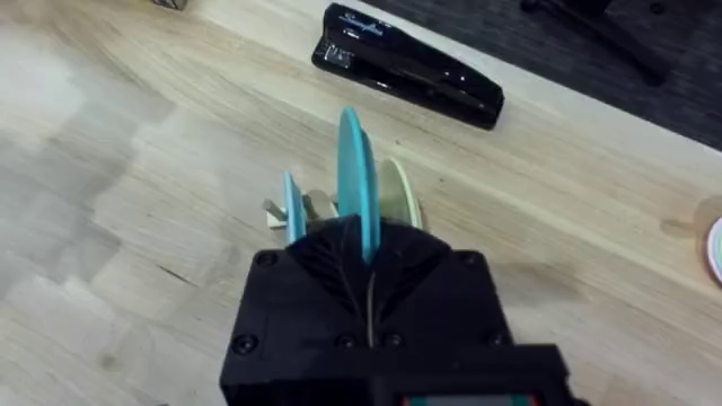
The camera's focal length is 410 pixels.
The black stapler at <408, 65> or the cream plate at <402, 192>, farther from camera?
black stapler
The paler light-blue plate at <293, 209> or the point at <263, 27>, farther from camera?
point at <263, 27>
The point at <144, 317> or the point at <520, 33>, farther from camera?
point at <520, 33>
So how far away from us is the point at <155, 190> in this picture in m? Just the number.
0.373
